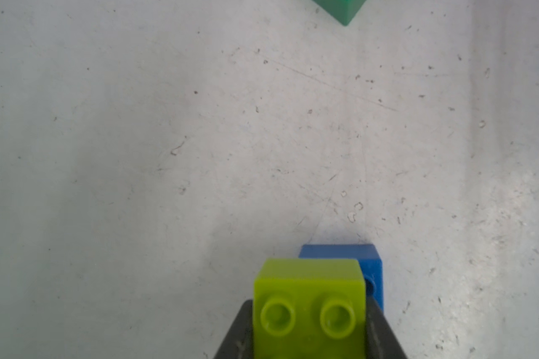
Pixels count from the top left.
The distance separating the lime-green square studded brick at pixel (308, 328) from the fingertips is 24 millimeters.
